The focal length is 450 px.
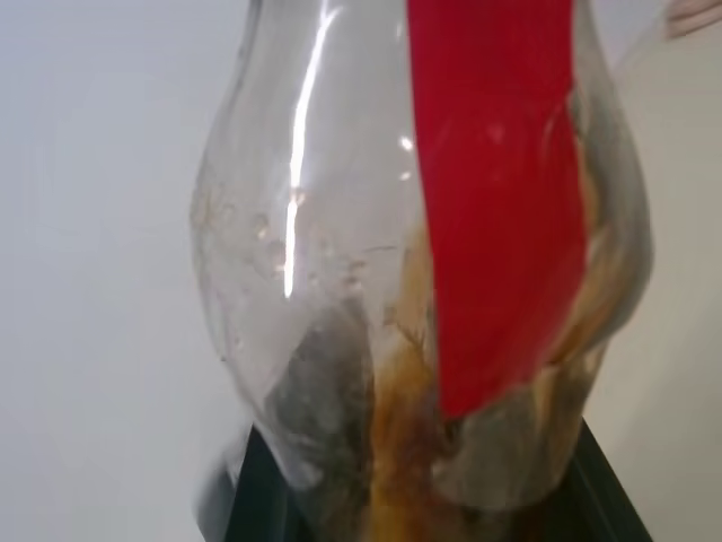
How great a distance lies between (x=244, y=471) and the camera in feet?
0.21

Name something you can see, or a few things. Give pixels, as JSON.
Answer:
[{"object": "bottle", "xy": [429, 260]}]
